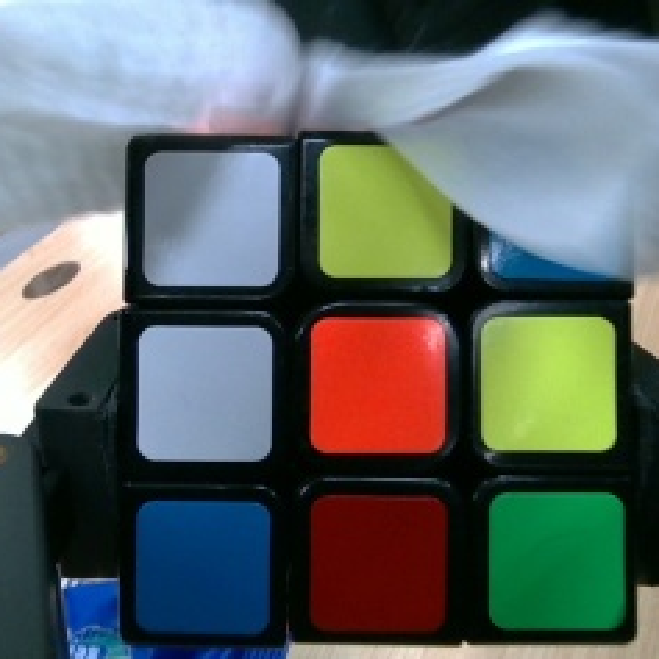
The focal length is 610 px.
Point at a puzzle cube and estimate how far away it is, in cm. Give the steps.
Location: (376, 404)
Edge pixels: (118, 389), (627, 389)
Span in pixels = 627 − 118 = 509 px
True span ≈ 6.0 cm
Distance = focal length × true span / span in pixels = 610 × 6.0 / 509 = 7.2 cm
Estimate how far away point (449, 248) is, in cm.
7.2
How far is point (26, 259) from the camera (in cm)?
53.0
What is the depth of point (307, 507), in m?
0.071
